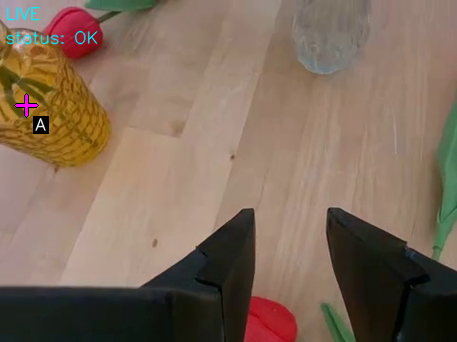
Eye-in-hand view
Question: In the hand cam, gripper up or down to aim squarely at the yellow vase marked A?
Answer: Up

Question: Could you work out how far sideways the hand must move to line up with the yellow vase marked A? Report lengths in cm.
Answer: Left: 14.3 cm

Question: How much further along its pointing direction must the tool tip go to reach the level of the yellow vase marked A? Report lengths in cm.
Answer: 7.8 cm

